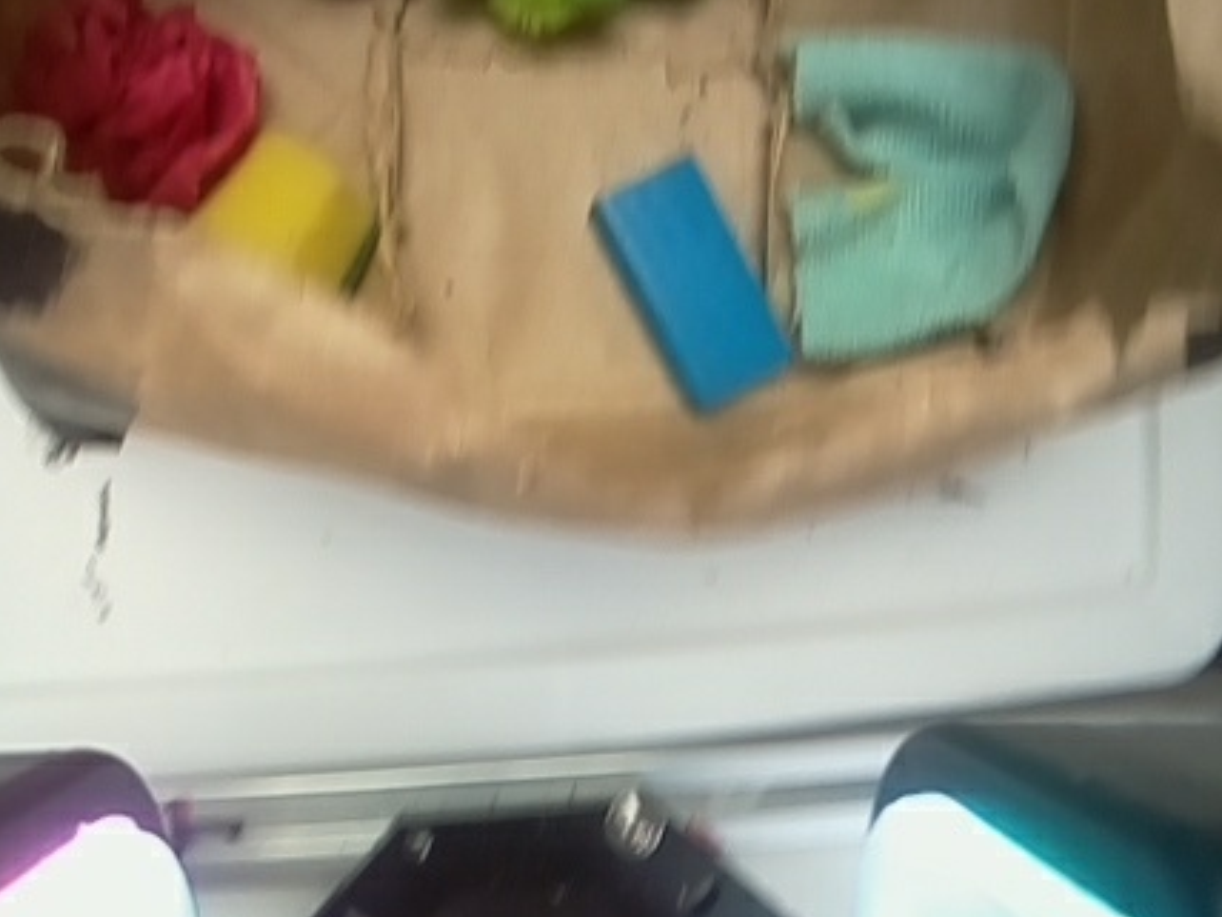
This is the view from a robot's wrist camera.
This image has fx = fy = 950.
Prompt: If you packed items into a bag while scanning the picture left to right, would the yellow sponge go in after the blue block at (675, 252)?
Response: no

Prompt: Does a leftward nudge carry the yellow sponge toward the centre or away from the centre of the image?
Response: away from the centre

